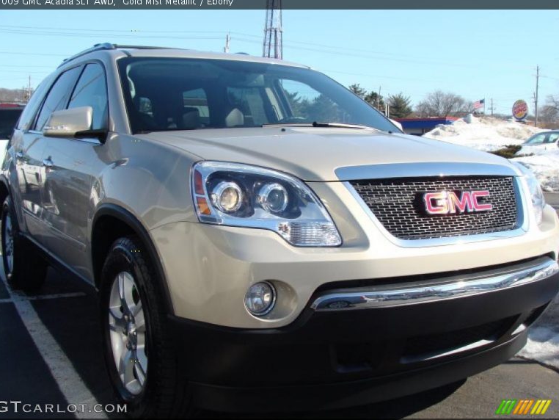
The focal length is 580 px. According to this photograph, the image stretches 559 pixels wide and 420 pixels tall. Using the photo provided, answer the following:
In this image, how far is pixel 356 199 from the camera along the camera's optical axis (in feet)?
7.56

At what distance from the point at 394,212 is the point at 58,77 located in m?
3.45

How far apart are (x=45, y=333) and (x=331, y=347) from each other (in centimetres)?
281

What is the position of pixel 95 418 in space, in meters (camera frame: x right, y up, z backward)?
(-0.93, -1.05, -2.93)

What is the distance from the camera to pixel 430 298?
2259 millimetres

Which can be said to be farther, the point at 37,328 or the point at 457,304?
the point at 37,328

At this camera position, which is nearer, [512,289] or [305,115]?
[512,289]

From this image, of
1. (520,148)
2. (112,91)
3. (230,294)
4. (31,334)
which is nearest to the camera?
(230,294)

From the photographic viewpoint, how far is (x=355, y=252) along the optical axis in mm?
2191

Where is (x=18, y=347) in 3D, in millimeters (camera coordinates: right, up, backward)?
(-1763, -930, -3937)

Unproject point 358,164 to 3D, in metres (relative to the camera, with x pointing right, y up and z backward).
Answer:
(0.33, 0.19, -2.42)

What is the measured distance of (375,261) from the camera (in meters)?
2.20

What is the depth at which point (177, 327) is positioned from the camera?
2285 mm

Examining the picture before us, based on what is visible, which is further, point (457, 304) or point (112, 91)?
point (112, 91)

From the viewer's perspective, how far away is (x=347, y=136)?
3009 millimetres

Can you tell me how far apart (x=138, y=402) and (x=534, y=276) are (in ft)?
6.11

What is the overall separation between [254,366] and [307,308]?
1.00ft

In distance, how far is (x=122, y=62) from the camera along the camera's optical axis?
11.6ft

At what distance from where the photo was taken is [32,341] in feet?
13.4

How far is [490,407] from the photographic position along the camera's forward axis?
122 inches

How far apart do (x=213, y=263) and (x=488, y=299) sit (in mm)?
1148

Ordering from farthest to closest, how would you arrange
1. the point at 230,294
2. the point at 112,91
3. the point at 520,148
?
1. the point at 520,148
2. the point at 112,91
3. the point at 230,294

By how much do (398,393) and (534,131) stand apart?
188ft
